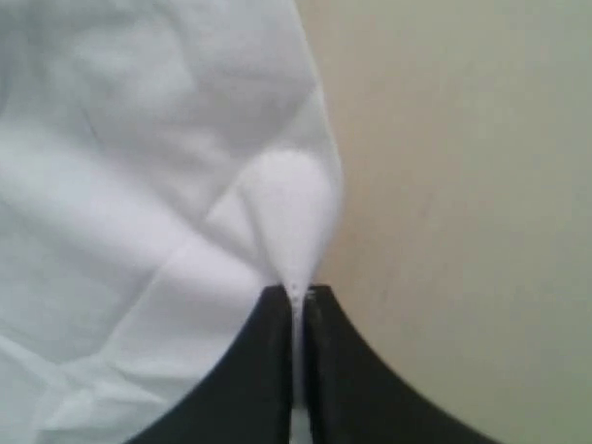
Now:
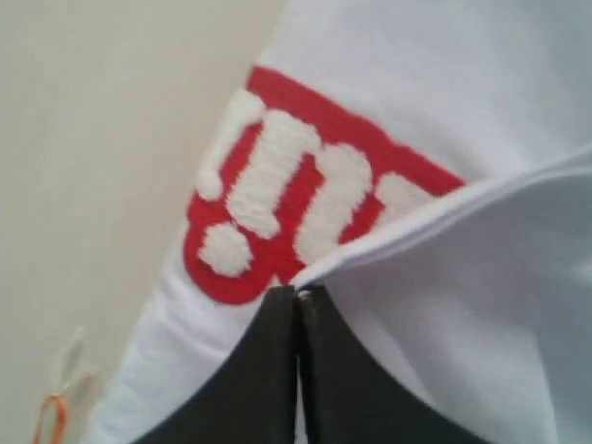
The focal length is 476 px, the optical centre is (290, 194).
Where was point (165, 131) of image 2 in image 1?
out of view
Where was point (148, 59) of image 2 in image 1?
out of view
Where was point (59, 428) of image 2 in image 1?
out of view
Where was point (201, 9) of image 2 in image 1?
out of view
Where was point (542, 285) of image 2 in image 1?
out of view
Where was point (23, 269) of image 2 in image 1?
out of view
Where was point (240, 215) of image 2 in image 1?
out of view
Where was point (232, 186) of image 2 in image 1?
out of view
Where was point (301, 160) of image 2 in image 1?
out of view
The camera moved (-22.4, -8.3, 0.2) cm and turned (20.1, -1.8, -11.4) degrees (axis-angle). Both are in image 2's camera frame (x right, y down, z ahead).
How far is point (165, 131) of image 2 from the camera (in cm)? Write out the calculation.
Match in image 1: out of view, so can't triangulate
Depth ~ 25.3 cm
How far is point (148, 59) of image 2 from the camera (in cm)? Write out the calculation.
Match in image 1: out of view, so can't triangulate
Depth ~ 26.1 cm
